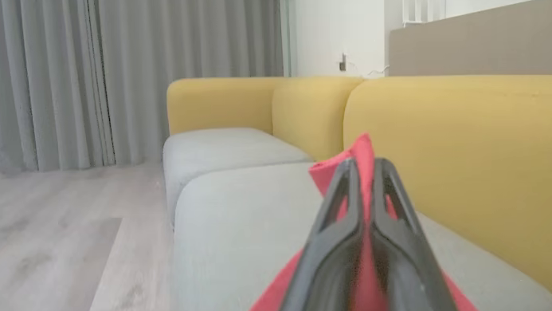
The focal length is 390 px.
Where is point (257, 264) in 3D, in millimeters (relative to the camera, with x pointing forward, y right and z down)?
(717, -29, 191)

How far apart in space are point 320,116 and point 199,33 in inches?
79.39

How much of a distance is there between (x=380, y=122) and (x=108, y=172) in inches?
95.11

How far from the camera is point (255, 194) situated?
1105 mm

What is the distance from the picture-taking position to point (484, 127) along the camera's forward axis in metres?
0.740

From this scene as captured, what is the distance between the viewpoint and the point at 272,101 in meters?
2.636

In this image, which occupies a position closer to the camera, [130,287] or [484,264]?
[484,264]

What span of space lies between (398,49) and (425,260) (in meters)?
1.680

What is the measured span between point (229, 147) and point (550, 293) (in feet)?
4.831

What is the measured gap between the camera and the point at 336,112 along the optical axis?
1.576m

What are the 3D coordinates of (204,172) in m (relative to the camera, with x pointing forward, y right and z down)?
(1.456, -0.241, 0.059)

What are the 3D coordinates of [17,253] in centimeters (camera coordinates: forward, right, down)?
(178.4, -100.6, 38.9)

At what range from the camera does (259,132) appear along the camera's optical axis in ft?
7.359

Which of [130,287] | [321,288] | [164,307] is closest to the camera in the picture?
[321,288]

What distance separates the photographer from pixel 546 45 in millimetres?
864

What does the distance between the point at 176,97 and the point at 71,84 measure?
103.1cm

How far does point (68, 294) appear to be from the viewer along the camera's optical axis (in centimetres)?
142.0

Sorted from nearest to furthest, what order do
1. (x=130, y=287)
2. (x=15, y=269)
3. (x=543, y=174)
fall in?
(x=543, y=174), (x=130, y=287), (x=15, y=269)

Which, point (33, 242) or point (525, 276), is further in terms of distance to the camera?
point (33, 242)

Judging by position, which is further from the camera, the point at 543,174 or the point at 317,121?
the point at 317,121

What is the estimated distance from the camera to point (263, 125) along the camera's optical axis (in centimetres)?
268.0

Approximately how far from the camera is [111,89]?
328.4 centimetres

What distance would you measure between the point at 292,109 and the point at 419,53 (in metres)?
0.840
